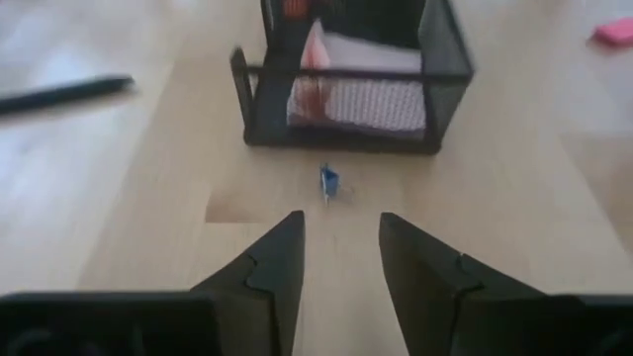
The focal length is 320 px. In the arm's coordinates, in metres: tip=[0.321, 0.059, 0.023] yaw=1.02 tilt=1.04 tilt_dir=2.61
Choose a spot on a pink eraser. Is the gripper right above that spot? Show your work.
Pink eraser: at (614, 33)
Spot straight below the gripper: (342, 271)
Error right in the picture: about 0.200 m
Error up in the picture: about 0.172 m
Picture right, in the arm's axes = (cos(yaw), sin(yaw)) = (cos(1.02), sin(1.02)) = (0.523, 0.852)
Picture up, in the arm's axes = (-sin(yaw), cos(yaw)) = (-0.852, 0.523)
Move = error right * picture right + error up * picture up = 0.200 * (0.523, 0.852) + 0.172 * (-0.852, 0.523) = (-0.042, 0.260) m
Target = tip + move = (0.321, 0.059) + (-0.042, 0.260) = (0.279, 0.319) m
Distance to move = sqrt((-0.042)^2 + 0.260^2) = 0.263 m
Lined up (within 0.02 m)? 0.263 >= 0.02, so no
